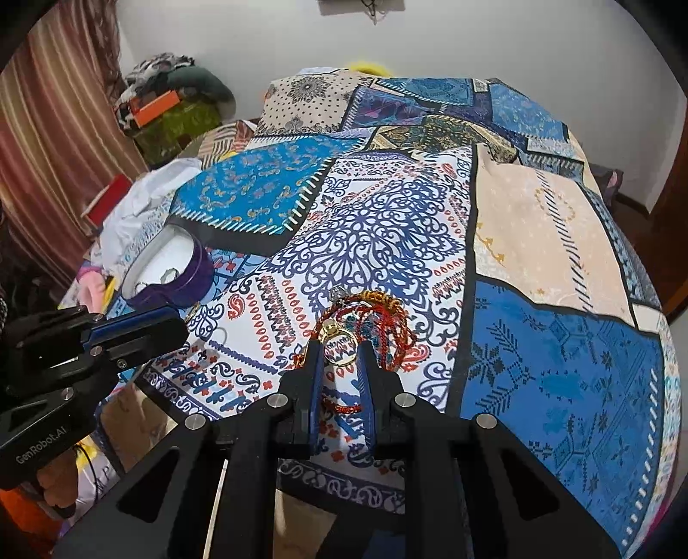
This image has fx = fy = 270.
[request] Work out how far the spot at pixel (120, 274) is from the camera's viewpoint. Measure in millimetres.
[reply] It's roughly 341 millimetres from the lens.
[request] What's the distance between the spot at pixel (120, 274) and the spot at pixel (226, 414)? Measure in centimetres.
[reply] It's about 39.8 centimetres.
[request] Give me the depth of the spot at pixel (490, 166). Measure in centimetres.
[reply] Its depth is about 22.6 centimetres.
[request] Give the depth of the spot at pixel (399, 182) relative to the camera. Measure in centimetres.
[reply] Somewhere near 19.5 centimetres.
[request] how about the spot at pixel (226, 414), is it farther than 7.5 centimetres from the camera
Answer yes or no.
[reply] Yes.
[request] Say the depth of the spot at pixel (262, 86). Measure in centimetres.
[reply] The spot at pixel (262, 86) sits about 123.6 centimetres away.
